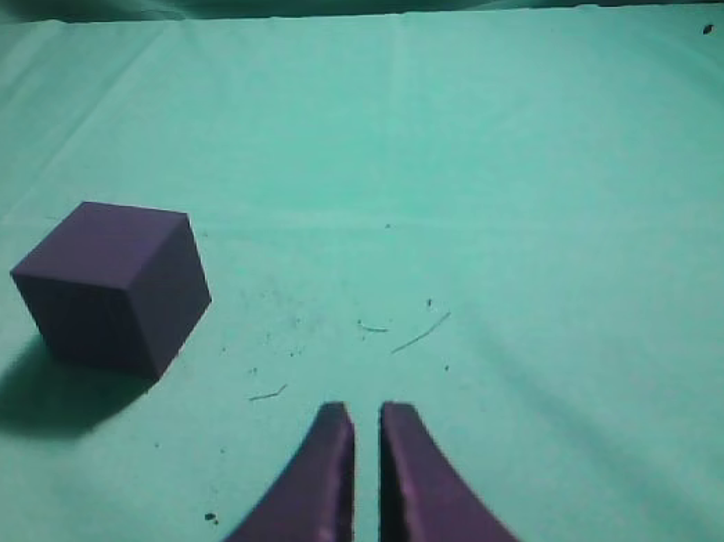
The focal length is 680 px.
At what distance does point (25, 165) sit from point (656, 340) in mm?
410

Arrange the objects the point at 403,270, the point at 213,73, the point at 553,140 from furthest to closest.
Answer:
the point at 213,73 > the point at 553,140 > the point at 403,270

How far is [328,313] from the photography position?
13.10 inches

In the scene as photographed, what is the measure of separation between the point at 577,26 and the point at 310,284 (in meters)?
0.379

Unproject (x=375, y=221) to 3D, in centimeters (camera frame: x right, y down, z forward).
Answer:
(0.8, -2.8, 38.8)

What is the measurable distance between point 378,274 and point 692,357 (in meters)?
0.150

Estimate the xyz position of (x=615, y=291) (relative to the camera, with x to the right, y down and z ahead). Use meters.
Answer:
(0.123, 0.010, 0.330)

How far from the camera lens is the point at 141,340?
28.8 cm

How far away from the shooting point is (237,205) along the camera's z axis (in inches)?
16.20

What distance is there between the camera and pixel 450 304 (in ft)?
1.087

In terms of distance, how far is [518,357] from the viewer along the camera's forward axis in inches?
11.93

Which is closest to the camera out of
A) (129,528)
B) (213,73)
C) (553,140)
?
(129,528)

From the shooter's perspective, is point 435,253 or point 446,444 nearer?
point 446,444

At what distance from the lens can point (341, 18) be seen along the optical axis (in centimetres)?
64.0

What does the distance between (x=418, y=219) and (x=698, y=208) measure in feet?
0.503

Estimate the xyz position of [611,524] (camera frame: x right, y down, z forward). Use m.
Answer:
(0.087, 0.089, 0.242)

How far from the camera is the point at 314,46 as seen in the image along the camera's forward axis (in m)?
0.593

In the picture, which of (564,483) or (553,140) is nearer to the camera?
(564,483)

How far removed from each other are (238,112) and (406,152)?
14.2cm

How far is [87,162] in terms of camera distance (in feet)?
1.521

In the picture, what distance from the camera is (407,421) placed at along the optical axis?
10.7cm

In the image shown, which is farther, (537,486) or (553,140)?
(553,140)

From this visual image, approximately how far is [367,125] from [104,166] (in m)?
0.181
